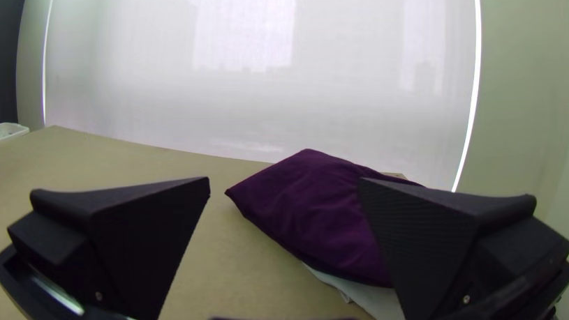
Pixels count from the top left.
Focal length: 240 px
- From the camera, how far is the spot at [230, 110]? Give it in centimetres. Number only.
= 66.0
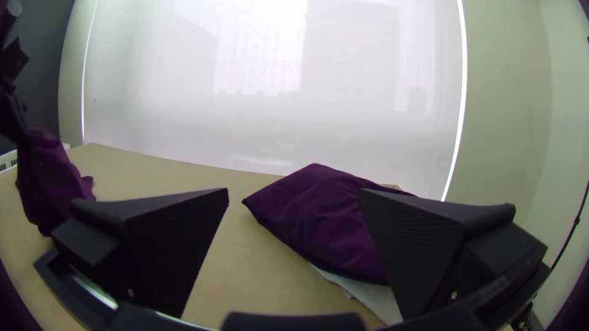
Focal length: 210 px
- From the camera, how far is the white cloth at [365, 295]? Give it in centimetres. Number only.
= 17.2
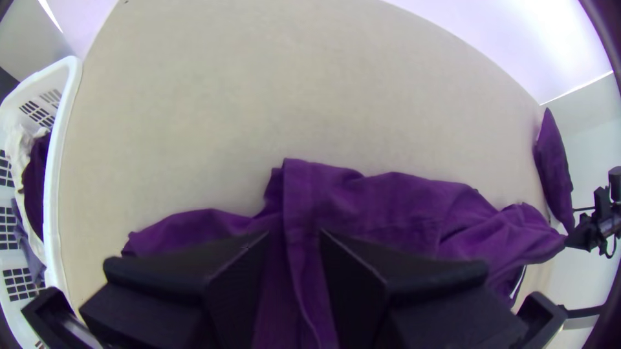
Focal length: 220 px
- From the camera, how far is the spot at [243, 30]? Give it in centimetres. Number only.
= 19.8
